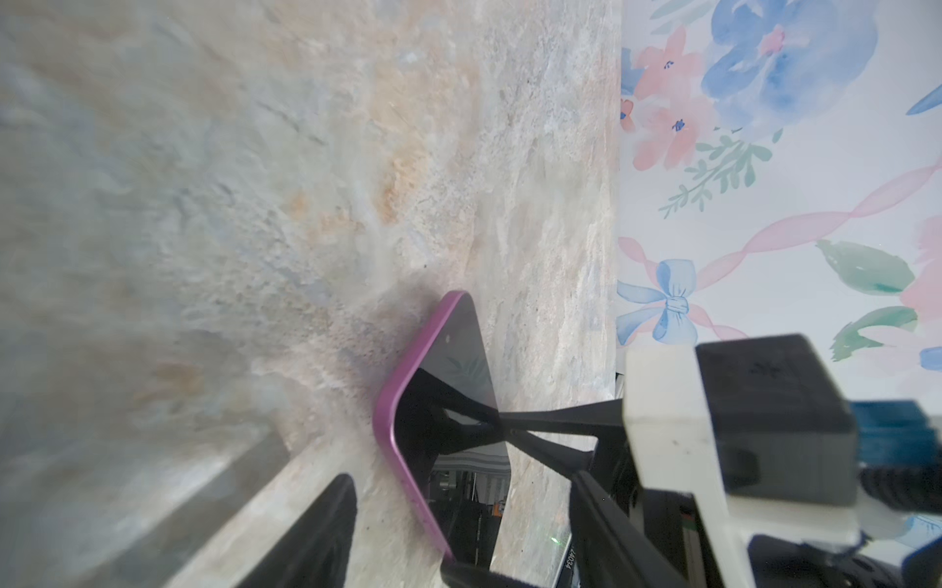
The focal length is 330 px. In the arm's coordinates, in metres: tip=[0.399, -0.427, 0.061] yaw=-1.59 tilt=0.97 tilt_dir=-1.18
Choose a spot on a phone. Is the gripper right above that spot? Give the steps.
Phone: at (436, 419)
Where the gripper would land: (401, 461)
Offset right in the image ≈ 0.021 m
Offset up in the image ≈ 0.004 m
Image right, in the arm's axes = (cos(yaw), sin(yaw)) = (cos(-1.59), sin(-1.59)) = (-0.019, -1.000)
Image up, in the arm's axes = (-sin(yaw), cos(yaw)) = (1.000, -0.019)
Move = offset right * image right + offset up * image up = 0.021 * (-0.019, -1.000) + 0.004 * (1.000, -0.019) = (0.004, -0.021) m
New position = tip + move = (0.399, -0.427) + (0.004, -0.021) = (0.403, -0.448) m
Distance to move = sqrt(0.004^2 + (-0.021)^2) = 0.021 m
Lined up (within 0.02 m)? 0.021 >= 0.02, so no
